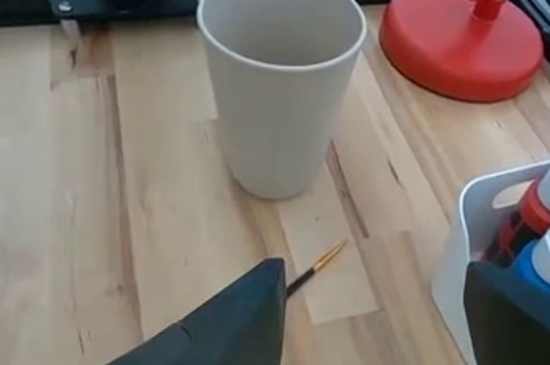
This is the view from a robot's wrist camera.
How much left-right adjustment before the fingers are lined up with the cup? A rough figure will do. 0.04 meters to the left
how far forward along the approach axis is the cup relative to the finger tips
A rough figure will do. 0.16 meters
